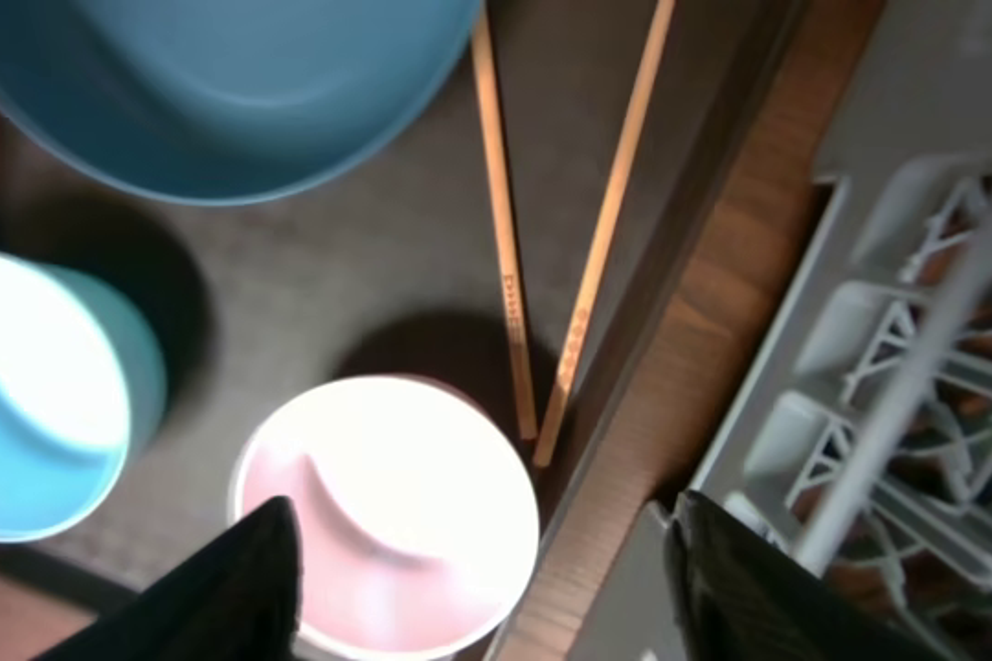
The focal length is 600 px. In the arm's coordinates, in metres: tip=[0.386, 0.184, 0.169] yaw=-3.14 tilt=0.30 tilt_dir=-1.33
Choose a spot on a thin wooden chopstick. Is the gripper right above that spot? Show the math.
Thin wooden chopstick: pixel (550, 441)
Spot straight below the gripper: (503, 356)
Offset right in the image ≈ 0.021 m
Offset up in the image ≈ -0.037 m
Image right, in the arm's axes = (cos(yaw), sin(yaw)) = (cos(-3.14), sin(-3.14)) = (-1.000, -0.002)
Image up, in the arm's axes = (-sin(yaw), cos(yaw)) = (0.002, -1.000)
Move = offset right * image right + offset up * image up = 0.021 * (-1.000, -0.002) + (-0.037) * (0.002, -1.000) = (-0.021, 0.037) m
Target = tip + move = (0.386, 0.184) + (-0.021, 0.037) = (0.365, 0.221) m
Distance to move = sqrt((-0.021)^2 + 0.037^2) = 0.043 m
Lined up (within 0.02 m)? 0.043 >= 0.02, so no
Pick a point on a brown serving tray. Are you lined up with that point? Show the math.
Brown serving tray: pixel (329, 283)
Spot straight below the gripper: (503, 356)
Offset right in the image ≈ -0.077 m
Offset up in the image ≈ 0.031 m
Image right, in the arm's axes = (cos(yaw), sin(yaw)) = (cos(-3.14), sin(-3.14)) = (-1.000, -0.002)
Image up, in the arm's axes = (-sin(yaw), cos(yaw)) = (0.002, -1.000)
Move = offset right * image right + offset up * image up = -0.077 * (-1.000, -0.002) + 0.031 * (0.002, -1.000) = (0.077, -0.031) m
Target = tip + move = (0.386, 0.184) + (0.077, -0.031) = (0.463, 0.153) m
Distance to move = sqrt(0.077^2 + (-0.031)^2) = 0.083 m
Lined up (within 0.02 m)? 0.083 >= 0.02, so no
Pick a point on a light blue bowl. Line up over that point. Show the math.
Light blue bowl: pixel (28, 373)
Spot straight below the gripper: (503, 356)
Offset right in the image ≈ -0.225 m
Offset up in the image ≈ -0.014 m
Image right, in the arm's axes = (cos(yaw), sin(yaw)) = (cos(-3.14), sin(-3.14)) = (-1.000, -0.002)
Image up, in the arm's axes = (-sin(yaw), cos(yaw)) = (0.002, -1.000)
Move = offset right * image right + offset up * image up = -0.225 * (-1.000, -0.002) + (-0.014) * (0.002, -1.000) = (0.225, 0.014) m
Target = tip + move = (0.386, 0.184) + (0.225, 0.014) = (0.611, 0.198) m
Distance to move = sqrt(0.225^2 + 0.014^2) = 0.225 m
Lined up to begin with (within 0.02 m)? 0.225 >= 0.02, so no
